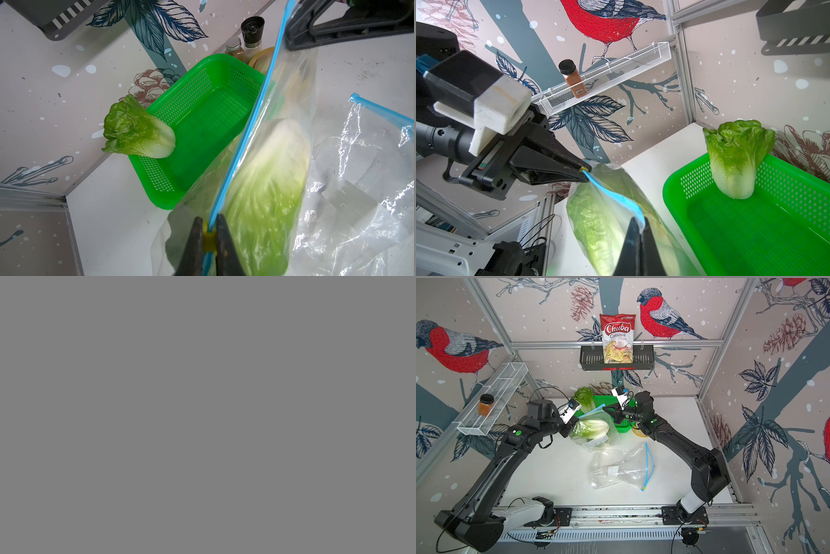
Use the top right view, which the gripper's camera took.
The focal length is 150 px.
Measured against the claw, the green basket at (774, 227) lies right.
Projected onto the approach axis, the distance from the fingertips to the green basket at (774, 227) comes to 157 millimetres.
